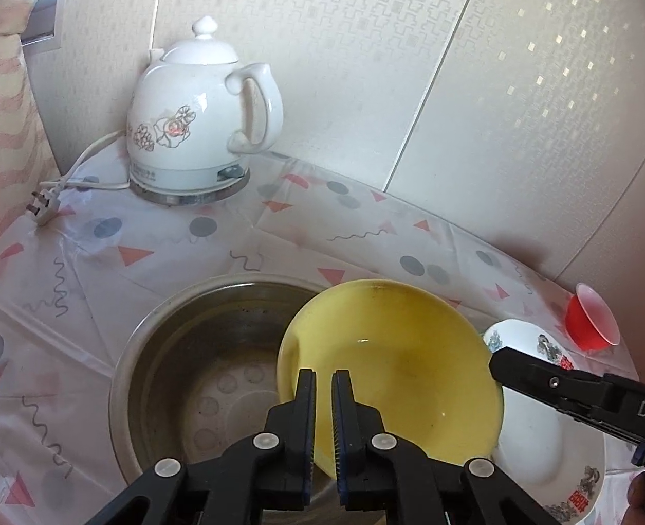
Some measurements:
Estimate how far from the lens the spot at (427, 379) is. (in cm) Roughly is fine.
17 cm
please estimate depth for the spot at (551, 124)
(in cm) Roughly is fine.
33 cm
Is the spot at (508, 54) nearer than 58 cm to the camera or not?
yes
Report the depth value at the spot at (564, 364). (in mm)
248 mm
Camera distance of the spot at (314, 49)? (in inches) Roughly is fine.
13 in
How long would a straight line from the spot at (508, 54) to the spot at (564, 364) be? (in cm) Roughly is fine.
38 cm
